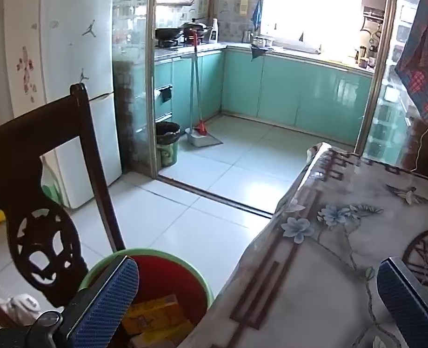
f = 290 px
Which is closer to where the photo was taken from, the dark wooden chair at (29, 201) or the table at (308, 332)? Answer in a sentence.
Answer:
Of the table at (308, 332) and the dark wooden chair at (29, 201), the one nearer the lens is the table.
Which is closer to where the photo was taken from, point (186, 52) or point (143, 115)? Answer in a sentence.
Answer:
Of point (143, 115) and point (186, 52), the one nearer the lens is point (143, 115).
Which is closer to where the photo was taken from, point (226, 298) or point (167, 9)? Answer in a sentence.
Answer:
Of point (167, 9) and point (226, 298), the one nearer the lens is point (226, 298).
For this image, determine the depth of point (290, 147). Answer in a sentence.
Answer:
Measured from the camera, point (290, 147) is 2.45 m away.
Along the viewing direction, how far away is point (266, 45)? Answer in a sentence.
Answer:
Point (266, 45) appears at a camera distance of 2.69 m.
